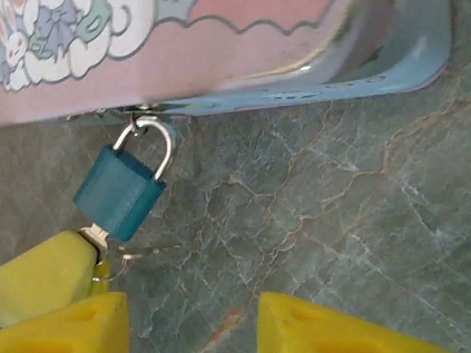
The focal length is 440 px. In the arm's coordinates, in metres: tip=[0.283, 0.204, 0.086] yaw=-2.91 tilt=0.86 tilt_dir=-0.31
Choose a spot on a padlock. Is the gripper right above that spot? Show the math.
Padlock: at (119, 194)
Going straight down, the gripper lands at: (346, 247)
Gap right in the image ≈ -0.053 m
Gap up in the image ≈ 0.018 m
Image right, in the arm's axes = (cos(yaw), sin(yaw)) = (cos(-2.91), sin(-2.91)) = (-0.973, -0.230)
Image up, in the arm's axes = (-sin(yaw), cos(yaw)) = (0.230, -0.973)
Move = gap right · image right + gap up · image up = -0.053 · (-0.973, -0.230) + 0.018 · (0.230, -0.973) = (0.056, -0.005) m
Target = tip + move = (0.283, 0.204) + (0.056, -0.005) = (0.339, 0.199) m
Length of the move = √(0.056² + (-0.005)²) = 0.056 m
Lined up (within 0.02 m)? 0.056 ≥ 0.02, so no
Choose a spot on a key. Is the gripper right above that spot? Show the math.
Key: at (98, 233)
Going straight down, the gripper lands at: (346, 247)
Gap right in the image ≈ -0.066 m
Gap up in the image ≈ 0.003 m
Image right, in the arm's axes = (cos(yaw), sin(yaw)) = (cos(-2.91), sin(-2.91)) = (-0.973, -0.230)
Image up, in the arm's axes = (-sin(yaw), cos(yaw)) = (0.230, -0.973)
Move = gap right · image right + gap up · image up = -0.066 · (-0.973, -0.230) + 0.003 · (0.230, -0.973) = (0.065, 0.012) m
Target = tip + move = (0.283, 0.204) + (0.065, 0.012) = (0.348, 0.216) m
Length of the move = √(0.065² + 0.012²) = 0.066 m
Lined up (within 0.02 m)? 0.066 ≥ 0.02, so no
